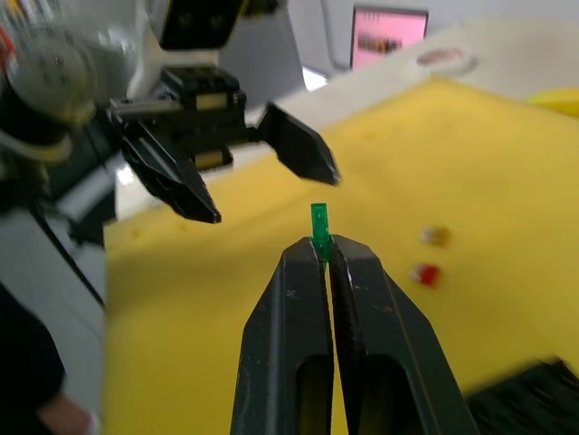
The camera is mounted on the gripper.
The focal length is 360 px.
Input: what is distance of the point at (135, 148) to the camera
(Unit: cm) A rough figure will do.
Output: ~17 centimeters
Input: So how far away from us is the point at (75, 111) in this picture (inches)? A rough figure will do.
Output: ~10 inches
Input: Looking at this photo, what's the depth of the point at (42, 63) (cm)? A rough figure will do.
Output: ~24 centimeters
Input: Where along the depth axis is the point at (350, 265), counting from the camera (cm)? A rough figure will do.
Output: ~8 centimeters
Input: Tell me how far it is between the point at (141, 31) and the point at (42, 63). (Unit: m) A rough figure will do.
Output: ~0.07 meters
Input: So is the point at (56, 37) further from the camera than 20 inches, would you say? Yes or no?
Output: No
